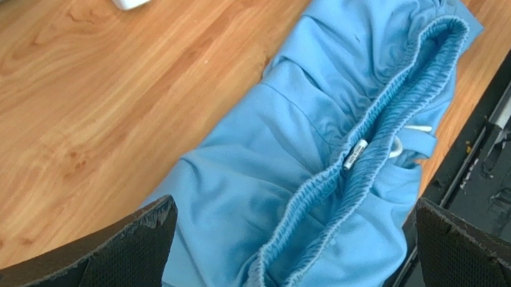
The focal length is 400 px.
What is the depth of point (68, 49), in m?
0.365
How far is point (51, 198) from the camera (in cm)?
33.5
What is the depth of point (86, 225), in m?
0.336
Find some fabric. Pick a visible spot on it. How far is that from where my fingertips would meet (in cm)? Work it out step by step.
Where the fingertips would meet: at (294, 207), depth ≈ 14.9 cm
Fabric: at (369, 67), depth ≈ 39.6 cm
Forward = object depth - fingertip depth = 39.6 - 14.9 = 24.7 cm
Right of the fingertips ≈ 7.2 cm
Down from the fingertips ≈ -10.6 cm
Straight-line distance = √(forward² + right² + down²) = √(24.7² + 7.2² + (-10.6)²) = 27.8 cm
